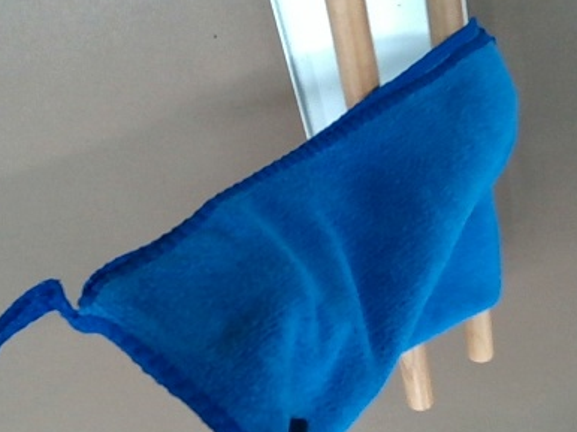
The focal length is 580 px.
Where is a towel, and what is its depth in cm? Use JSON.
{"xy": [274, 310], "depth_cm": 14.6}
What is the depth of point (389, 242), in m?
0.185
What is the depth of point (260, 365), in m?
0.138
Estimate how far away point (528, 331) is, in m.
0.450
